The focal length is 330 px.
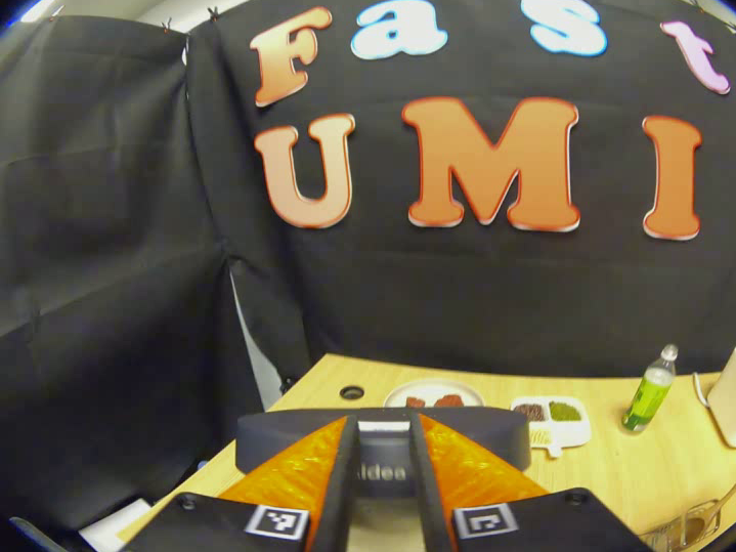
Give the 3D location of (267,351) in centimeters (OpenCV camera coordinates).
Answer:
(-39.4, 33.4, 120.3)

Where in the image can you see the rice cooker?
(387,444)

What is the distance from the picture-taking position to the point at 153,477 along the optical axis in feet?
2.167

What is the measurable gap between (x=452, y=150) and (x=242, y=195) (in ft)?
2.227

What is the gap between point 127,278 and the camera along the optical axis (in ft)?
2.278

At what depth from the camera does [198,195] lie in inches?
37.38

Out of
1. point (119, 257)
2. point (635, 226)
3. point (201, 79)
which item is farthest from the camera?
point (201, 79)

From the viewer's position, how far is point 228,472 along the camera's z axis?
47.0cm

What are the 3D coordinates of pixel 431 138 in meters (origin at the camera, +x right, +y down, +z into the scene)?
(0.133, -0.333, 0.631)

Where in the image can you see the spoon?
[730,491]

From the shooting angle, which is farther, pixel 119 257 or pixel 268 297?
pixel 268 297

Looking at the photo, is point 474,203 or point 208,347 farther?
point 208,347

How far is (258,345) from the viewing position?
1.195m

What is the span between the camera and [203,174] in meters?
0.943

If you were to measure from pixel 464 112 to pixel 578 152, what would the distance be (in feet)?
0.829

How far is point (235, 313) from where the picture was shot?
3.687ft

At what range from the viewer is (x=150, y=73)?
26.57 inches

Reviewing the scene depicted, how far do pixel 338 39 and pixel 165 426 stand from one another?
1.333 metres

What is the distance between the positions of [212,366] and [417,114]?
105.6 centimetres
